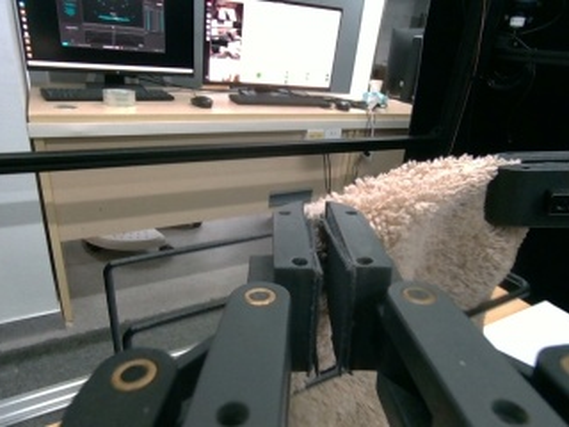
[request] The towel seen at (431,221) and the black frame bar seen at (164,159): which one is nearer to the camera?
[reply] The towel
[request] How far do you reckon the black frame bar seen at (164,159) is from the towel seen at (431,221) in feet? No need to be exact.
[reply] About 3 feet
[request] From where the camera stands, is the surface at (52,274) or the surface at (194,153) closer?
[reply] The surface at (194,153)
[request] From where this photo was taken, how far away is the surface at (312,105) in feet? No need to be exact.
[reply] About 5 feet
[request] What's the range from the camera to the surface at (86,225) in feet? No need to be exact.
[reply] About 4 feet
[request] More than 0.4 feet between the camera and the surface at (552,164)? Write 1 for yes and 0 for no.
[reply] 1
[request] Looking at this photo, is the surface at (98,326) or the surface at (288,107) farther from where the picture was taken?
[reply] The surface at (288,107)
